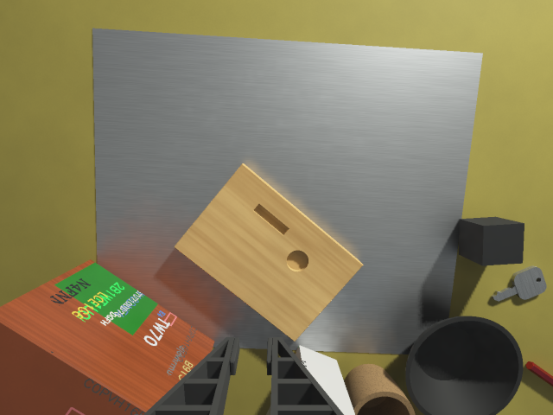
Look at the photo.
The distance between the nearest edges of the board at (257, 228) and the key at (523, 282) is 11.5 centimetres.
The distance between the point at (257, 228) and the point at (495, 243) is 17.0 centimetres.
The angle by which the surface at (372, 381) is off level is 86 deg.
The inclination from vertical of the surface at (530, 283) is 90 deg.
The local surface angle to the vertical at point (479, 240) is 2 deg.
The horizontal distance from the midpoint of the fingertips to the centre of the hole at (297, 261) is 2.8 centimetres.
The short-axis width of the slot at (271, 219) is 0.7 centimetres.
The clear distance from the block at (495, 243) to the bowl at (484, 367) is 3.8 centimetres.
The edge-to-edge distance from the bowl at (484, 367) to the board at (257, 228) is 6.4 centimetres.
